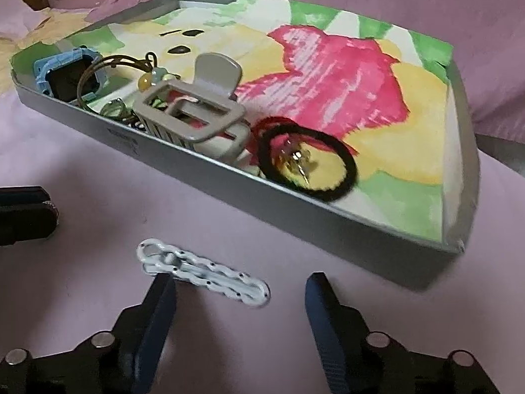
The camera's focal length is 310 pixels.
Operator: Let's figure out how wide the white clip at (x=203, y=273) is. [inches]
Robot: 0.5 in
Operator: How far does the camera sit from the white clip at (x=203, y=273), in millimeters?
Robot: Estimated at 127 mm.
